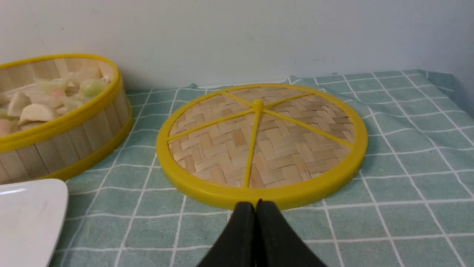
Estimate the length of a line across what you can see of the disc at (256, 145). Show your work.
Actual size ≈ 24.0 cm
Endpoints: (156, 144), (366, 147)
Size in pixels = √((366 − 156)² + (147 − 144)²) = 210 px
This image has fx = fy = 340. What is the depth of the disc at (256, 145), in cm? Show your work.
Depth = focal length × actual size / size in pixels = 340 × 24.0 / 210 = 38.9 cm
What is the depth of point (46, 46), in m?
0.53
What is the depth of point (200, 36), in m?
0.52
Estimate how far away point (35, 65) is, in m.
0.52
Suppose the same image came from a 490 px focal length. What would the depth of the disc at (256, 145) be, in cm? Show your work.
Depth = focal length × actual size / size in pixels = 490 × 24.0 / 210 = 56.0 cm
